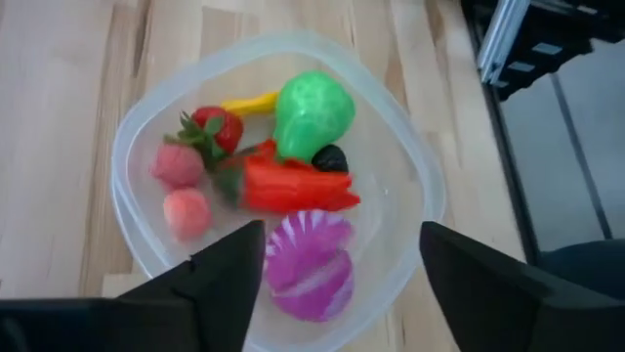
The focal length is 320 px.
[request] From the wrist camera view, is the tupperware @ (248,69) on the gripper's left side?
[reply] Yep.
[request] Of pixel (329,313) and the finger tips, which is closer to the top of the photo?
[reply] The finger tips.
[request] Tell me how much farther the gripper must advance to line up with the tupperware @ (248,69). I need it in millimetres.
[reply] About 155 millimetres.
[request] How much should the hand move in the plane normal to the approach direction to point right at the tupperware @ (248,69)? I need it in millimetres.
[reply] Left by 61 millimetres / up by 51 millimetres.
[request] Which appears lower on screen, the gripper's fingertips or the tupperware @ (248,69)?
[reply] The gripper's fingertips.
